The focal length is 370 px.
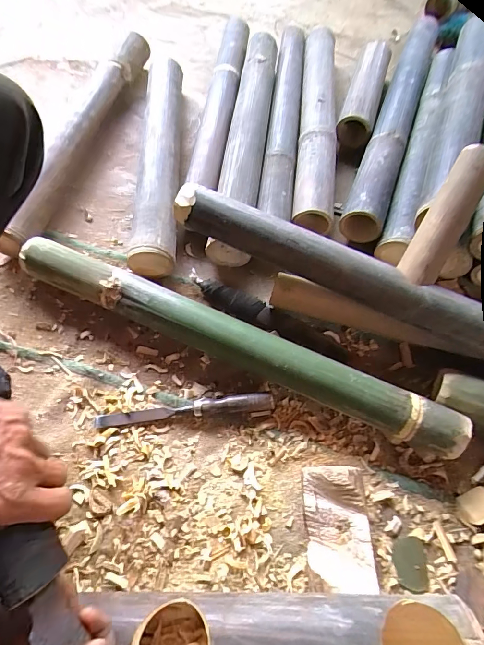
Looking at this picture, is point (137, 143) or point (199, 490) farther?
point (137, 143)

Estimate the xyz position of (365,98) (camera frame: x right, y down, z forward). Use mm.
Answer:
(245, -444, 741)

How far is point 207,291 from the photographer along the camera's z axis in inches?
23.57

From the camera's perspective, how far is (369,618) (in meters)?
0.33

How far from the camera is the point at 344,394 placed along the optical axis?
480 mm

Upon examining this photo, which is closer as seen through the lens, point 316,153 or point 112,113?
point 316,153

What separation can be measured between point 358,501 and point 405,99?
2.476 ft

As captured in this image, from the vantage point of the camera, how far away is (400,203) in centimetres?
63.7

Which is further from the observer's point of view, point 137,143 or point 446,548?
point 137,143

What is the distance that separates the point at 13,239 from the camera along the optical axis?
23.27 inches

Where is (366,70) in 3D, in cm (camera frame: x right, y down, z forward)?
(26.7, -53.9, 80.2)

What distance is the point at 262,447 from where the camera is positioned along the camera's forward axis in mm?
501

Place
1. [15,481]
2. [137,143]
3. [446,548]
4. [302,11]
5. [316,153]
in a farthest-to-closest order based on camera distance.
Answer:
[302,11], [137,143], [316,153], [446,548], [15,481]

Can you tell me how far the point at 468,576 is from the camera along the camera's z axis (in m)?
0.43

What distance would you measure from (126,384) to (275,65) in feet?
2.46

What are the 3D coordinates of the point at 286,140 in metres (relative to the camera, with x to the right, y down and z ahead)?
(0.084, -0.342, 0.705)

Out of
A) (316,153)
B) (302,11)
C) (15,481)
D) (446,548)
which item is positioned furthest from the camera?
(302,11)

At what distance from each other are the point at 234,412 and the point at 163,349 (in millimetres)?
146

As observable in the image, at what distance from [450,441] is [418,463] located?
0.07 m

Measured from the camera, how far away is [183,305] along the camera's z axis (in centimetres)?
53.3

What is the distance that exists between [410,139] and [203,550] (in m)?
0.78

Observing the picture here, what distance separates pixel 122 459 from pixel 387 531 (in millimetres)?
344

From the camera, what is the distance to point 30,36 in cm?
97.9
